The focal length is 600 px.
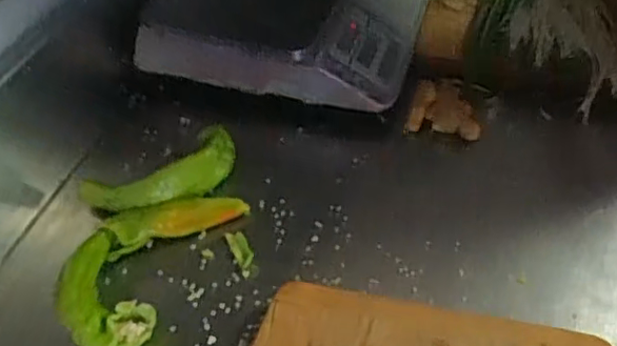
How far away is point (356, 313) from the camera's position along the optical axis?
55.5 centimetres

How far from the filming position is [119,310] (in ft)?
2.103

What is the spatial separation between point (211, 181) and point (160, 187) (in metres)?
0.061

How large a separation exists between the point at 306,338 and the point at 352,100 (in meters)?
0.360

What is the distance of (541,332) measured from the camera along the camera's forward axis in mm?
514

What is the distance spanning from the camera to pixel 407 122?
787 mm

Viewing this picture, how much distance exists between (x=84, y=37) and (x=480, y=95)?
465mm

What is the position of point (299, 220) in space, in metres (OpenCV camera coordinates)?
(-0.006, 0.058, 0.743)

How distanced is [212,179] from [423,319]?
0.314 meters

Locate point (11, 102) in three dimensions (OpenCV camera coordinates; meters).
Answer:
(-0.309, -0.075, 0.741)

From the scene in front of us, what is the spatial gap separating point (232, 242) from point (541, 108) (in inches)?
17.12

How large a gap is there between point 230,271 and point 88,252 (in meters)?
0.143

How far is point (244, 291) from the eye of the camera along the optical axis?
675 millimetres

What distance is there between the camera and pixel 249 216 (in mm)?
738

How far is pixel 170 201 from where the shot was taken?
73.4 centimetres

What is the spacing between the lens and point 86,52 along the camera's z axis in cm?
70.5

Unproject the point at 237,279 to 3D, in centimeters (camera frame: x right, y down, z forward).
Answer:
(-7.2, 11.8, 69.0)

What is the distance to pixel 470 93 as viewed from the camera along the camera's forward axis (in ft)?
2.567
